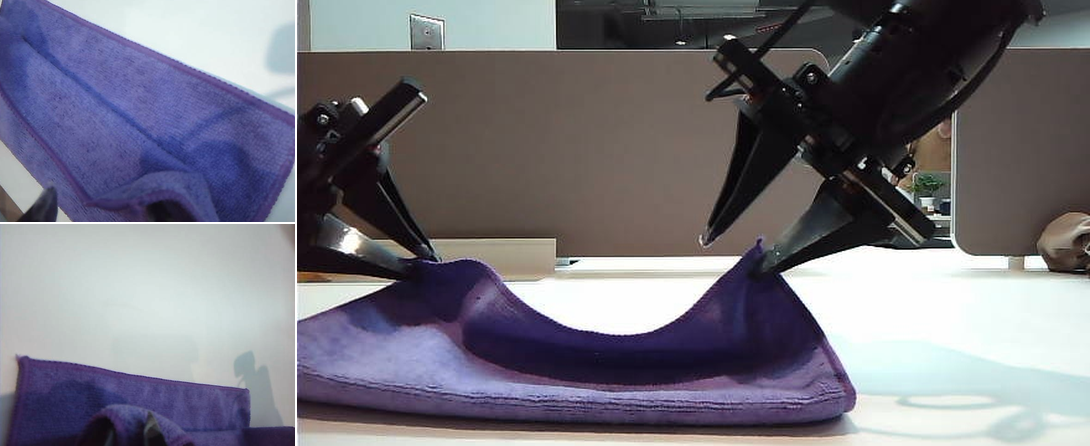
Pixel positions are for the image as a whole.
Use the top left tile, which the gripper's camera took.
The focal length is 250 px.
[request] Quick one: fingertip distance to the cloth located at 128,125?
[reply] Around 7.3 cm.
